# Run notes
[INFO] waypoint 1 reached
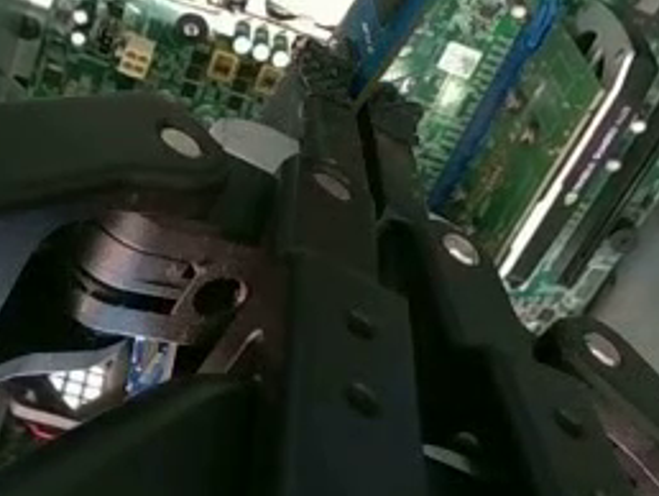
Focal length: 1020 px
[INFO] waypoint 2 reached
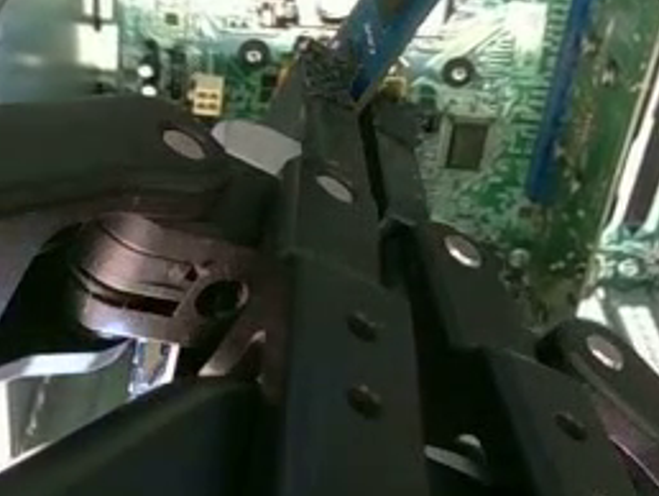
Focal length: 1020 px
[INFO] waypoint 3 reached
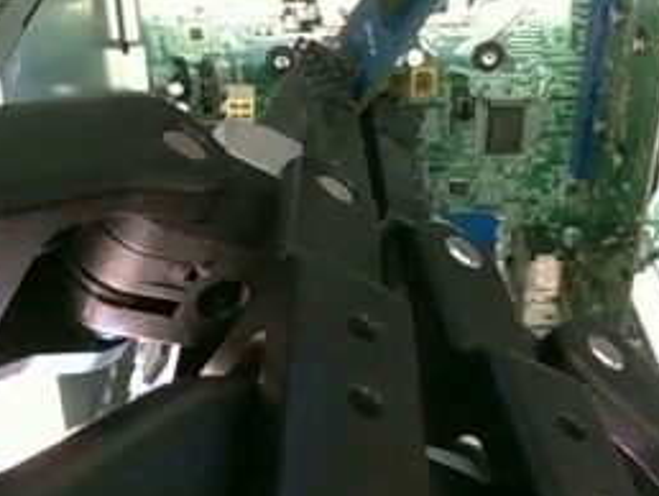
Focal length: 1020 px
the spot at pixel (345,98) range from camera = 6.1 inches
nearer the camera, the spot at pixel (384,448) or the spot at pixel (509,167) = the spot at pixel (384,448)
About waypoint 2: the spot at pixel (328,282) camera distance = 4.0 inches
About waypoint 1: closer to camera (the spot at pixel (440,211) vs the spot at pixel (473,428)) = the spot at pixel (473,428)
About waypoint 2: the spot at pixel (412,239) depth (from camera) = 5.0 inches
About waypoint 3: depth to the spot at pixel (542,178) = 15.6 inches
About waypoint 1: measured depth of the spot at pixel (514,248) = 13.0 inches
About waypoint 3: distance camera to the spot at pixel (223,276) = 4.5 inches
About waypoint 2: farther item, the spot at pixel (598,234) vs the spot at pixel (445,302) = the spot at pixel (598,234)
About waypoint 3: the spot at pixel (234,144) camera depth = 5.2 inches
